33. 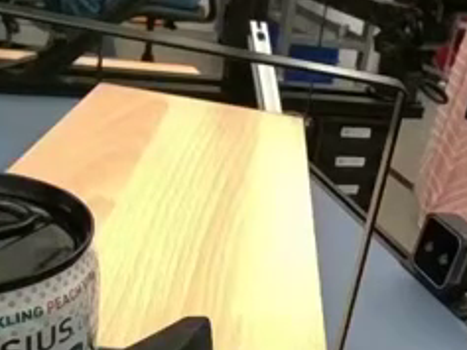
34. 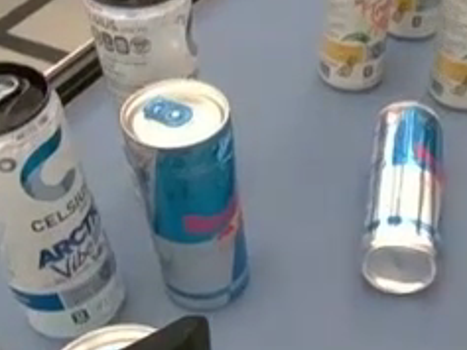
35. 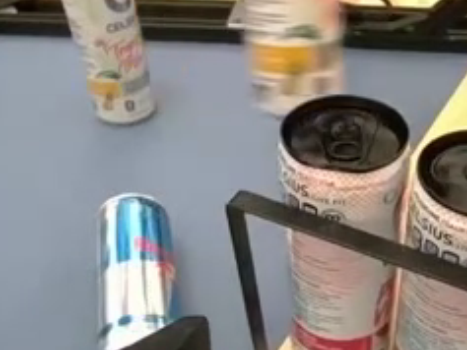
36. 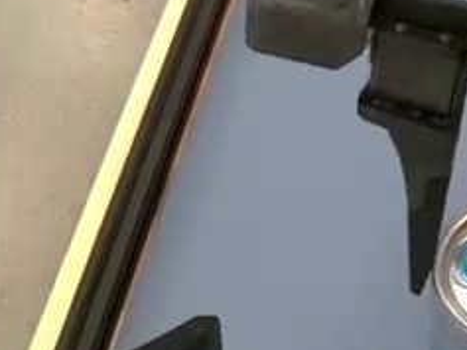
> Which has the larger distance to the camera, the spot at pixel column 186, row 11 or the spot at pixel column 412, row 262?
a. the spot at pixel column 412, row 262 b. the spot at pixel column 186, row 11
b
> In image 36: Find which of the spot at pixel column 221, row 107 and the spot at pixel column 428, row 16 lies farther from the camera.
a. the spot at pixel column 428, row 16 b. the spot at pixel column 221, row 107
b
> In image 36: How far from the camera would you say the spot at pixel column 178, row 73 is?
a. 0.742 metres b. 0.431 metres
b
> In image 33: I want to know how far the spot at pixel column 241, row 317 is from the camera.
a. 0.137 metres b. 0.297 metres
b
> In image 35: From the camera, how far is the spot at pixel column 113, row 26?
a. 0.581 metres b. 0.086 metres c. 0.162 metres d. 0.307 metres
a
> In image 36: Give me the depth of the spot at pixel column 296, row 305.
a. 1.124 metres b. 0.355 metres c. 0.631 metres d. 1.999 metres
b
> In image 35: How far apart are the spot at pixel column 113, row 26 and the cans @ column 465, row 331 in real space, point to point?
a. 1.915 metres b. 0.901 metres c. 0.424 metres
c
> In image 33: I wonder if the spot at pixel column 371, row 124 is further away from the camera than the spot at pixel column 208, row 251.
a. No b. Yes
b
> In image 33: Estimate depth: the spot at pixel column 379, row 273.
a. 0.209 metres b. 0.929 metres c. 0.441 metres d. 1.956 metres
c
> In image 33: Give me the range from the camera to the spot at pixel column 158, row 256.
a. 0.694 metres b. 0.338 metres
b
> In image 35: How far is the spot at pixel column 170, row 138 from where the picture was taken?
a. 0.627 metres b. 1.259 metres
a
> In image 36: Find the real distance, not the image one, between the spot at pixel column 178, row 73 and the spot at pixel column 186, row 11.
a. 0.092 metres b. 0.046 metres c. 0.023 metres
b
